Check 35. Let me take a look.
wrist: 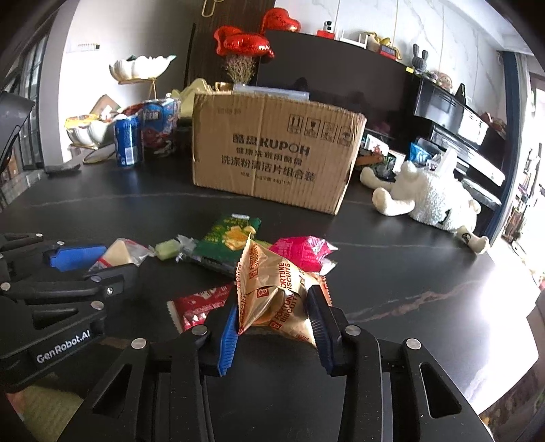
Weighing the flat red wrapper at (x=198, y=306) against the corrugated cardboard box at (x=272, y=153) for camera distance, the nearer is the flat red wrapper.
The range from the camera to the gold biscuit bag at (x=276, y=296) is 104 mm.
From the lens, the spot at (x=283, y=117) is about 228 mm away.
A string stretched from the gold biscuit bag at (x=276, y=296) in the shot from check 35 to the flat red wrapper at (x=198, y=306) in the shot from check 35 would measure 69 mm.
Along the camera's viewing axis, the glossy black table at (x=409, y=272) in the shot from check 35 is 228 mm out.
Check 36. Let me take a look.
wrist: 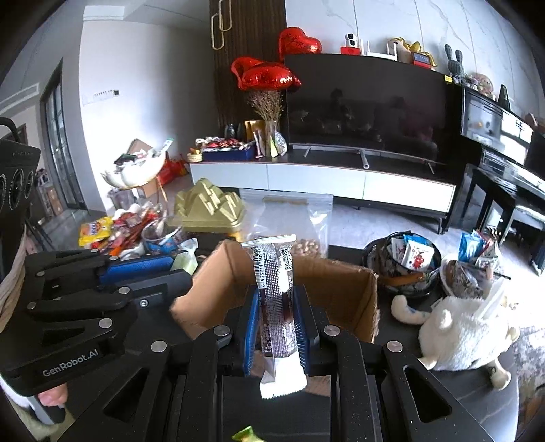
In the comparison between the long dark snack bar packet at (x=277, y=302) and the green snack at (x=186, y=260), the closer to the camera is the long dark snack bar packet.
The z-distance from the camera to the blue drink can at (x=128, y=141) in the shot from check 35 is 317 mm.
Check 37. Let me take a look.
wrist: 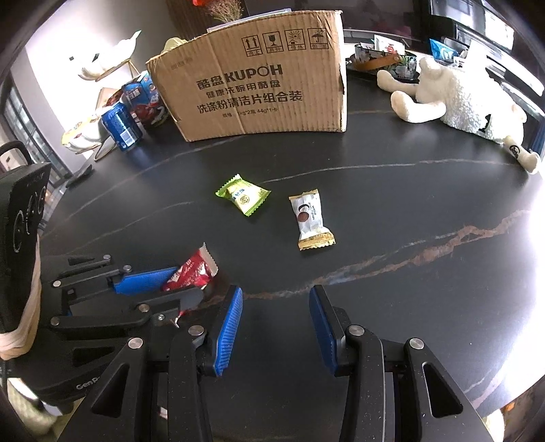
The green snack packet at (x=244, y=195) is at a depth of 183 mm.
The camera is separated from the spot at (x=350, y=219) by 161 mm.
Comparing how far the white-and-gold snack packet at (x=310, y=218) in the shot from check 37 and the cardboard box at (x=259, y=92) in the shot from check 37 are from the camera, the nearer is the white-and-gold snack packet.
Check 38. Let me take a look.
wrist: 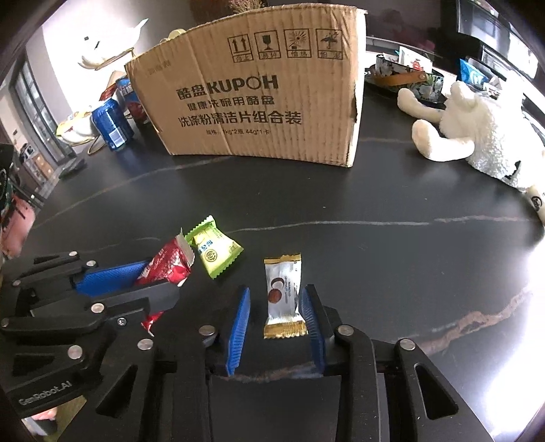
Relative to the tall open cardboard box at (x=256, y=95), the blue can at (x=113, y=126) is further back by 126 mm.
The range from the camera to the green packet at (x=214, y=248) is 150 mm.
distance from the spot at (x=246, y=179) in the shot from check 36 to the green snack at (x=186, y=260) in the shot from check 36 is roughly 1348 mm
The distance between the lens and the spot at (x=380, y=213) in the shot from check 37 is 159 mm.
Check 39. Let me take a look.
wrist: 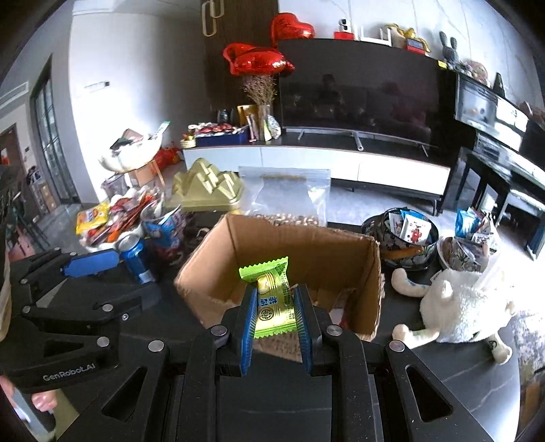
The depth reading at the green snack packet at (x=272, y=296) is 117 mm.
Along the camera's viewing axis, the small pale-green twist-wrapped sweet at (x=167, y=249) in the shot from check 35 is 187 mm out.
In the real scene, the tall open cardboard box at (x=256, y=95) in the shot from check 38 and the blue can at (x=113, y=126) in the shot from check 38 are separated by 335 mm, point to point.
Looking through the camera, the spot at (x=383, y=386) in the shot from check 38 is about 91 mm away.
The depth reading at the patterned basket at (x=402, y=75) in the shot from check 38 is 230 mm.
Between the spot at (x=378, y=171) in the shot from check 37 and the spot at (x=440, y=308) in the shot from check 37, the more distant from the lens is the spot at (x=378, y=171) in the shot from check 37.
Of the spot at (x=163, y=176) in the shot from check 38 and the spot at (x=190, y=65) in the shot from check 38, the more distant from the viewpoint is the spot at (x=163, y=176) in the shot from check 38.
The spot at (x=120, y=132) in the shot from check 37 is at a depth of 306 mm.
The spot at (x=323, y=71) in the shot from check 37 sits 155 mm from the camera.
